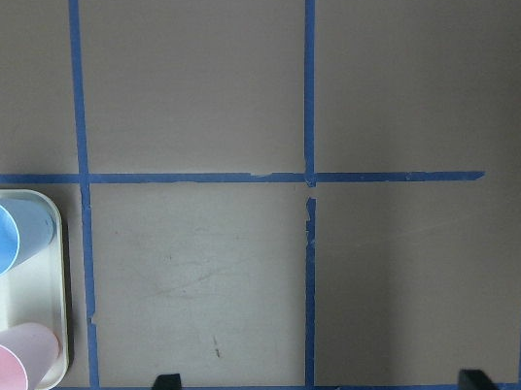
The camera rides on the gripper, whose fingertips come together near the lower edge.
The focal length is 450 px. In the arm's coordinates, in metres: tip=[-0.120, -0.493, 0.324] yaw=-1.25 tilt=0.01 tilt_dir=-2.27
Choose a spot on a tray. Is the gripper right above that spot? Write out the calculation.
Tray: at (28, 293)
Spot straight below the gripper: (292, 237)
Error right in the image: about -0.287 m
Error up in the image: about -0.059 m
Image right, in the arm's axes = (cos(yaw), sin(yaw)) = (cos(-1.25), sin(-1.25)) = (0.315, -0.949)
Image up, in the arm's axes = (-sin(yaw), cos(yaw)) = (0.949, 0.315)
Move = error right * image right + error up * image up = -0.287 * (0.315, -0.949) + (-0.059) * (0.949, 0.315) = (-0.146, 0.254) m
Target = tip + move = (-0.120, -0.493) + (-0.146, 0.254) = (-0.266, -0.239) m
Distance to move = sqrt((-0.146)^2 + 0.254^2) = 0.293 m
Lined up (within 0.02 m)? 0.293 >= 0.02, so no
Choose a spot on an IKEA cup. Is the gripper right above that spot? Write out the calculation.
IKEA cup: at (11, 361)
Spot straight below the gripper: (292, 237)
Error right in the image: about -0.283 m
Error up in the image: about -0.116 m
Image right, in the arm's axes = (cos(yaw), sin(yaw)) = (cos(-1.25), sin(-1.25)) = (0.315, -0.949)
Image up, in the arm's axes = (-sin(yaw), cos(yaw)) = (0.949, 0.315)
Move = error right * image right + error up * image up = -0.283 * (0.315, -0.949) + (-0.116) * (0.949, 0.315) = (-0.199, 0.232) m
Target = tip + move = (-0.120, -0.493) + (-0.199, 0.232) = (-0.319, -0.261) m
Distance to move = sqrt((-0.199)^2 + 0.232^2) = 0.306 m
Lined up (within 0.02 m)? 0.306 >= 0.02, so no
